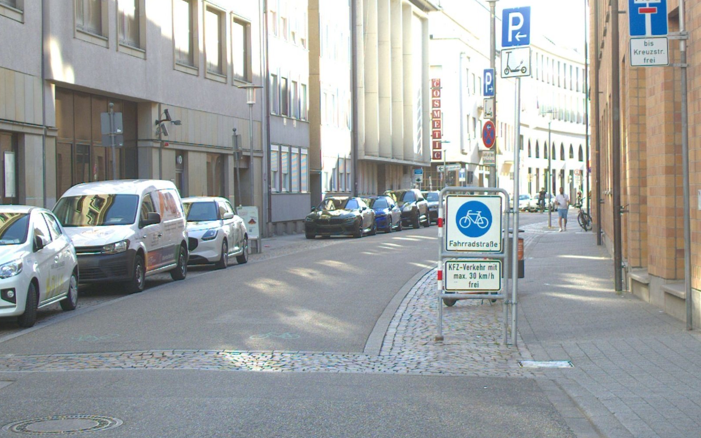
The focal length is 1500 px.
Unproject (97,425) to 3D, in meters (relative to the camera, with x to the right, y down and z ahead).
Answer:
(-1.66, 1.34, 9.83)

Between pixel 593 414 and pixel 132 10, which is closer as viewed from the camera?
pixel 593 414

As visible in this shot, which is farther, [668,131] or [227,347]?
[668,131]

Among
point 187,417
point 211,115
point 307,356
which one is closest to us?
point 187,417

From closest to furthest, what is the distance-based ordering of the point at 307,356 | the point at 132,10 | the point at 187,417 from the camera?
1. the point at 187,417
2. the point at 307,356
3. the point at 132,10

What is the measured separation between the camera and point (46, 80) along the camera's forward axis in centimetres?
3007

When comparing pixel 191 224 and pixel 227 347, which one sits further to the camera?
pixel 191 224

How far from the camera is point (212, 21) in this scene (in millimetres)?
43016

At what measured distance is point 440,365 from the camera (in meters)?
13.7

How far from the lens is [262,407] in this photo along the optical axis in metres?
10.5

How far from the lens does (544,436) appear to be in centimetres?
958

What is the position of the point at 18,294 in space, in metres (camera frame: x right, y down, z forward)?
(-3.94, 0.89, 17.73)

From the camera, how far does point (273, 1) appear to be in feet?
164

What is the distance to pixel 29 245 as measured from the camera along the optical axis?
18.3 m

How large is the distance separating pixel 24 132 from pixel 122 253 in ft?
22.3

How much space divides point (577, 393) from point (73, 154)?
2282 cm

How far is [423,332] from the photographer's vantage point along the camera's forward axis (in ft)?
54.3

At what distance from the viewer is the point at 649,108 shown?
20955 mm

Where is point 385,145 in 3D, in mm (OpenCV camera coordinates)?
(1637, -3458, 70520)

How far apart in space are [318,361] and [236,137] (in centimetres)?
3181

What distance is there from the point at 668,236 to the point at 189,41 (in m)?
23.8

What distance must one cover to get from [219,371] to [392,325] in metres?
4.99

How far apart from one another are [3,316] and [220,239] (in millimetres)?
12288
